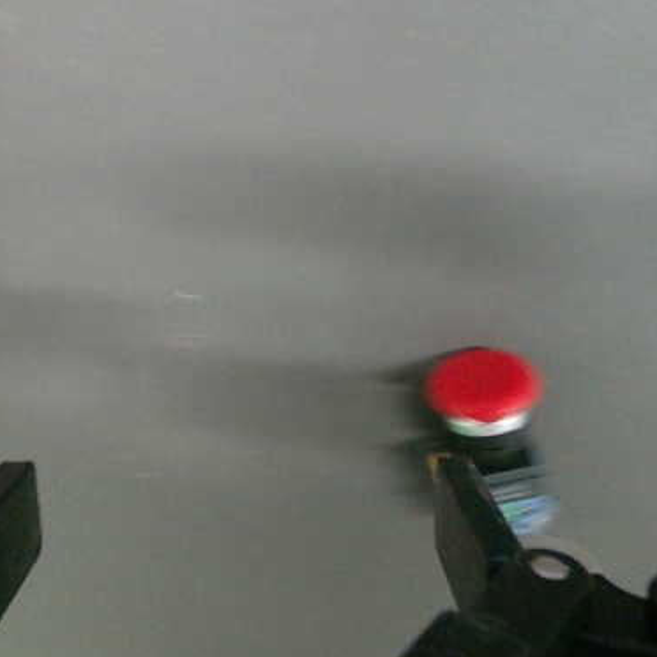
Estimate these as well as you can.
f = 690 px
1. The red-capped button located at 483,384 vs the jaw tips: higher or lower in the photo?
Higher
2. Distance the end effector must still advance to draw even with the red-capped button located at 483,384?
Approximately 10.1 cm
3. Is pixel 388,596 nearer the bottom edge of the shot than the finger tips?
Yes
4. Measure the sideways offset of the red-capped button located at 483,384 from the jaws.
Right 8.8 cm
